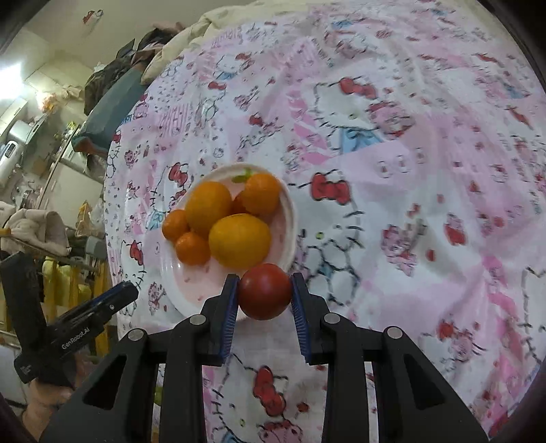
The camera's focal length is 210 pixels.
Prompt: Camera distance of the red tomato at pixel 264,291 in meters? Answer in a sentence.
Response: Measured from the camera, the red tomato at pixel 264,291 is 0.103 meters away.

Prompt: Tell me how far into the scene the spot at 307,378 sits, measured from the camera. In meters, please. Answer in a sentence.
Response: The picture puts the spot at 307,378 at a depth of 0.150 meters.

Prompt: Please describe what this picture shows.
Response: A dark gripper is positioned at a round red object in front of a pale dish of orange and yellow-orange fruit, which rests on a floral-patterned cloth.

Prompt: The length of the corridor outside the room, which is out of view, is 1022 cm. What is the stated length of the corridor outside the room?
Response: The stated length of the corridor is 1022 cm.

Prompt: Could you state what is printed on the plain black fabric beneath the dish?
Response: The fabric is pale, with a floral pattern.

